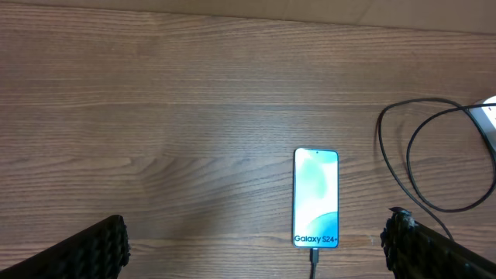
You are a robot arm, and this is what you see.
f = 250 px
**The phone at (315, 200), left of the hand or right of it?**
right

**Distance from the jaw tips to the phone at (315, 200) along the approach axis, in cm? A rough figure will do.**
25

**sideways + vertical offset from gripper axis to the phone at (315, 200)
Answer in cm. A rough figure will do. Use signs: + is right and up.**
(11, -20)

